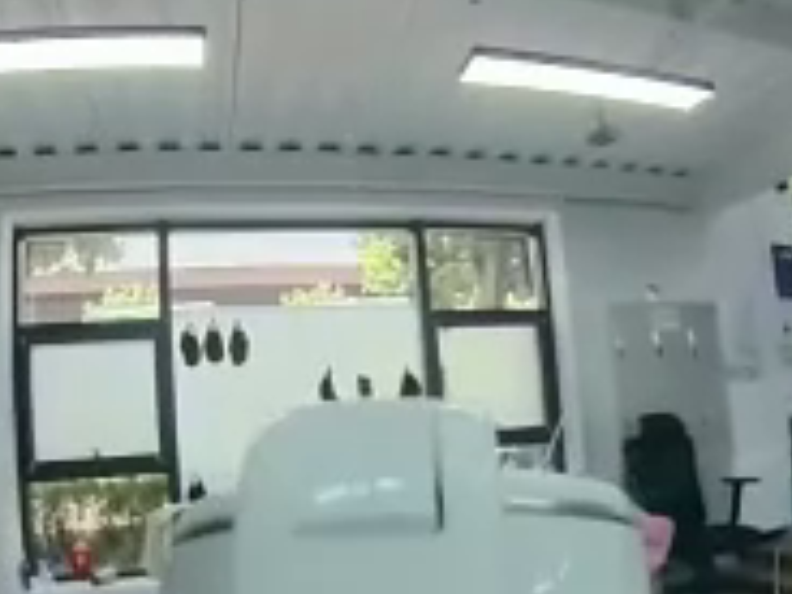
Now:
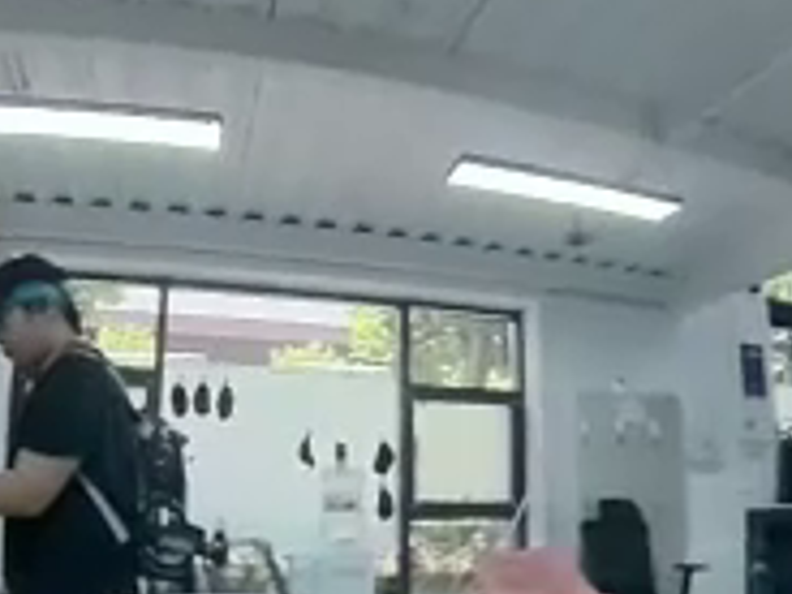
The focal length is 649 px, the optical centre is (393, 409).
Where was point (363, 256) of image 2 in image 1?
[370, 178]
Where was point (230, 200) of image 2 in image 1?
[223, 131]
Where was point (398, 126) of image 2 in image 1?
[400, 23]
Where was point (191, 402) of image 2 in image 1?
[203, 350]
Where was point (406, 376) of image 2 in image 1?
[425, 304]
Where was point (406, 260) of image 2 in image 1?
[416, 179]
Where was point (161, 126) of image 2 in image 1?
[139, 47]
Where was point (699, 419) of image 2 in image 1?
[735, 326]
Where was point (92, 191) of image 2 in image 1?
[75, 137]
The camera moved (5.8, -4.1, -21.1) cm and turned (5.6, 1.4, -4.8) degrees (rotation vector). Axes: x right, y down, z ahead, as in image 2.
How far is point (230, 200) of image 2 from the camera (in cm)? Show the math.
Match in image 1: (223, 131)
Lens distortion: too large to triangulate
Depth ≈ 374.8 cm
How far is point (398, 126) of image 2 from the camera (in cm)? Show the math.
Match in image 1: (400, 23)
Lens distortion: too large to triangulate
Depth ≈ 299.6 cm
